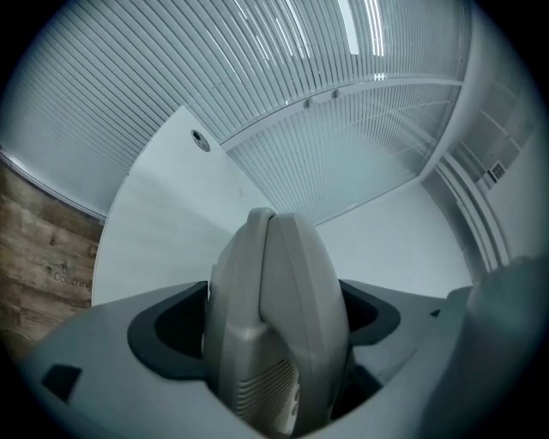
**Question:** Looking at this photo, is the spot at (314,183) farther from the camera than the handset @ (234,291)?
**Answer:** yes

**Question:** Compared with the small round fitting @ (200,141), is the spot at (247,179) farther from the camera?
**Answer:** yes

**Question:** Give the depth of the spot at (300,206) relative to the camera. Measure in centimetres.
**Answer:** 91.7 cm

